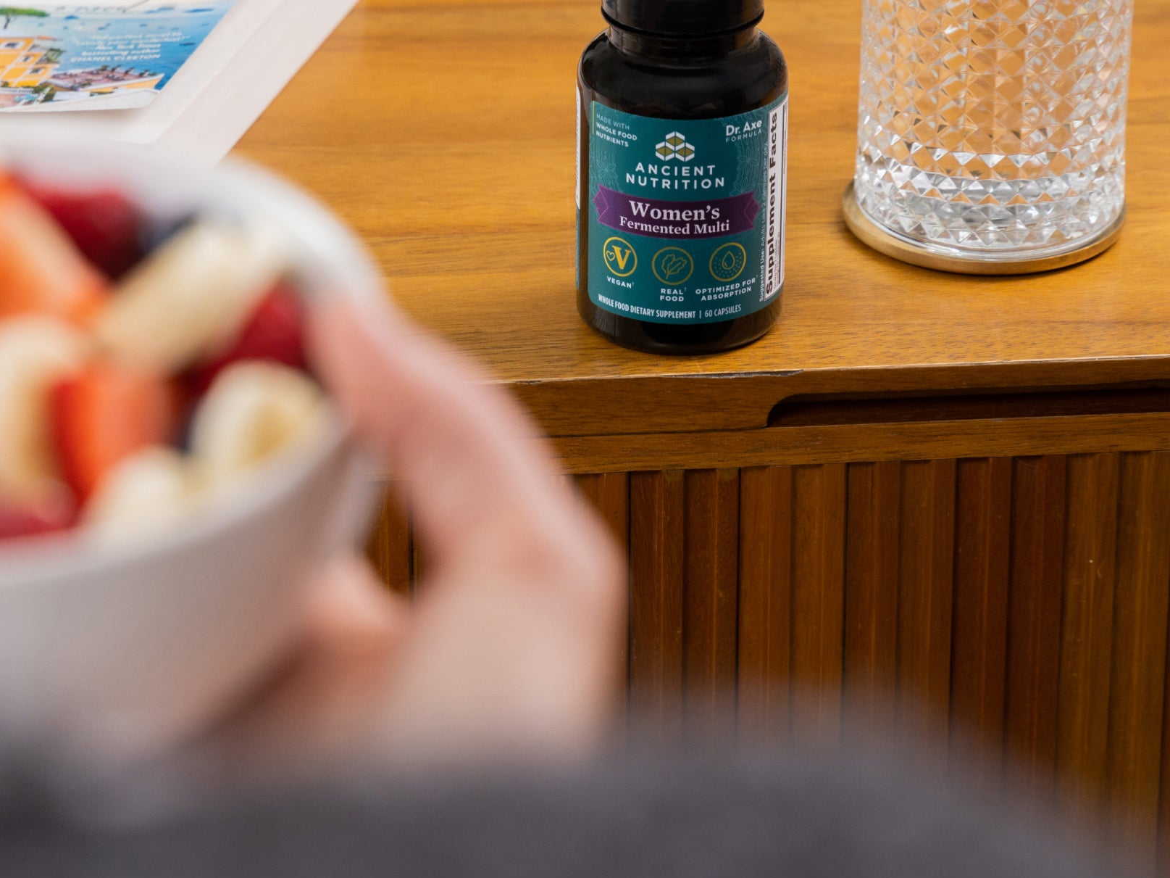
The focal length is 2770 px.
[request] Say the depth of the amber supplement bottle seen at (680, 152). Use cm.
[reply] Around 72.5 cm.
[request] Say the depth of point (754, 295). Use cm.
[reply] Around 74.9 cm.
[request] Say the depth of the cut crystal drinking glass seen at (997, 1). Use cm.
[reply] Around 78.1 cm.
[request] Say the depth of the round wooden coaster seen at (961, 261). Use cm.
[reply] Around 78.5 cm.
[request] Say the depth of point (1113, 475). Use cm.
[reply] Around 79.6 cm.
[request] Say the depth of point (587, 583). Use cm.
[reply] Around 51.7 cm.
